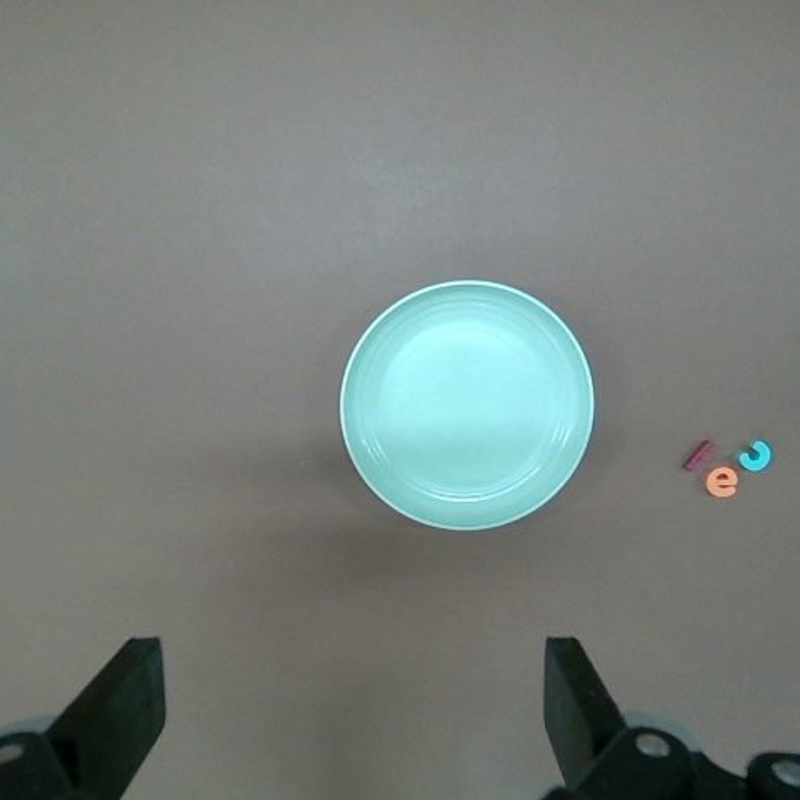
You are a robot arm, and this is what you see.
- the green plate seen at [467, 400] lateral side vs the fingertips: right
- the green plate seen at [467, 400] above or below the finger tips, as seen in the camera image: above
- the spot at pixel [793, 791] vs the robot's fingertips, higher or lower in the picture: lower
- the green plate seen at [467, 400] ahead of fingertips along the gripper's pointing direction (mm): 361
